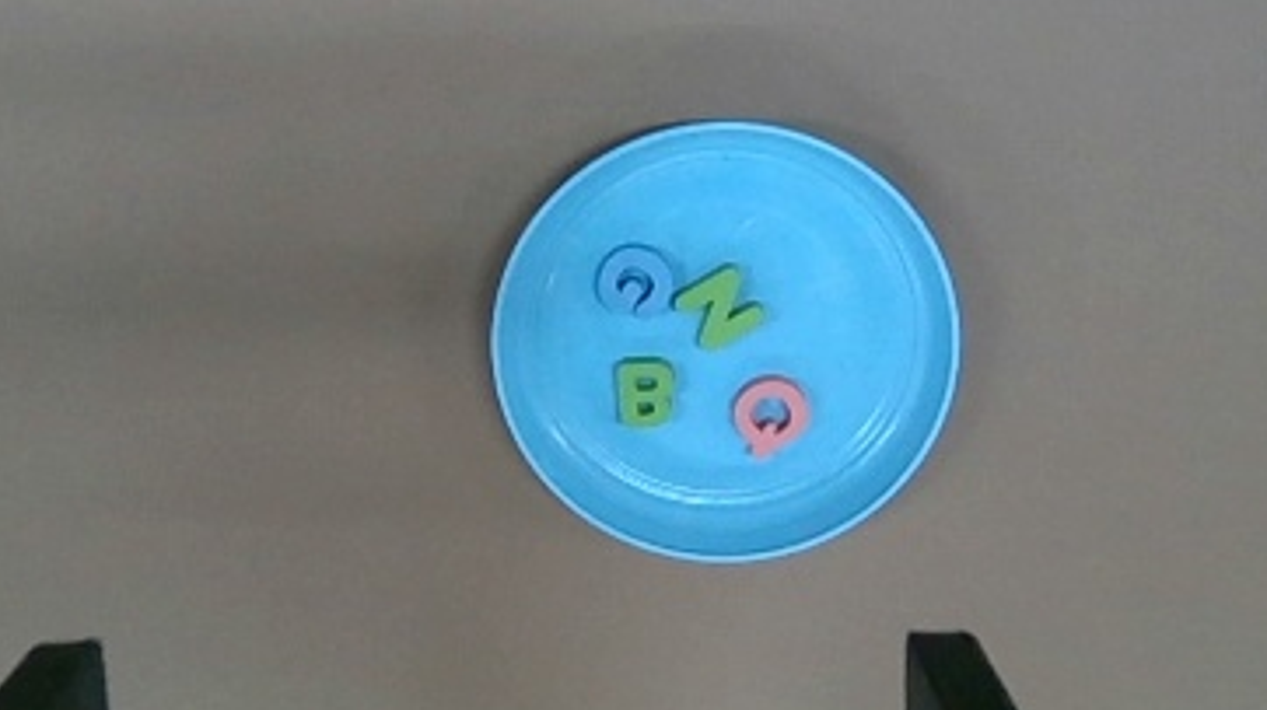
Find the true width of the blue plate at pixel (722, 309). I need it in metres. 0.20
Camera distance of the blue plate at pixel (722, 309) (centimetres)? 59
